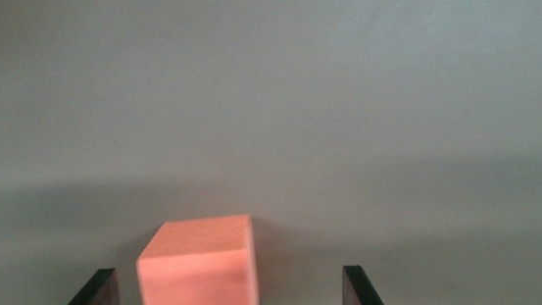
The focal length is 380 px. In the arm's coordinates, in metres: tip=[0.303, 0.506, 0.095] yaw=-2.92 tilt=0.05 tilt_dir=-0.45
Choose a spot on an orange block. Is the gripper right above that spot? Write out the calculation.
Orange block: pixel (198, 299)
Where the gripper would land: (239, 238)
Error right in the image ~ -0.022 m
Error up in the image ~ -0.029 m
Image right, in the arm's axes = (cos(yaw), sin(yaw)) = (cos(-2.92), sin(-2.92)) = (-0.976, -0.220)
Image up, in the arm's axes = (-sin(yaw), cos(yaw)) = (0.220, -0.976)
Move = error right * image right + error up * image up = -0.022 * (-0.976, -0.220) + (-0.029) * (0.220, -0.976) = (0.015, 0.033) m
Target = tip + move = (0.303, 0.506) + (0.015, 0.033) = (0.318, 0.539) m
Distance to move = sqrt(0.015**2 + 0.033**2) = 0.036 m
Lined up (within 0.02 m)? 0.036 >= 0.02, so no
